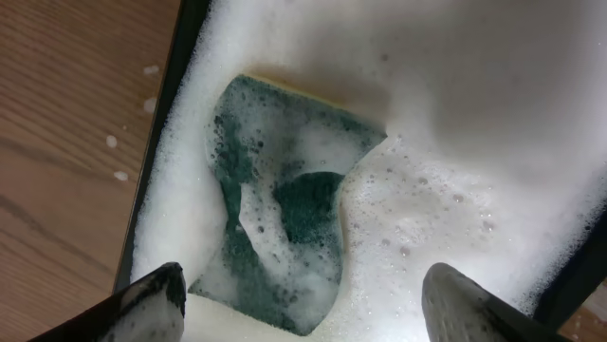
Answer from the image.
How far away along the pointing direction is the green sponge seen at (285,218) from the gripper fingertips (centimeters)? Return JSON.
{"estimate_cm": 4.6}
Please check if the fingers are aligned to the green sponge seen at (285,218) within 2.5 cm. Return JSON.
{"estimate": true}
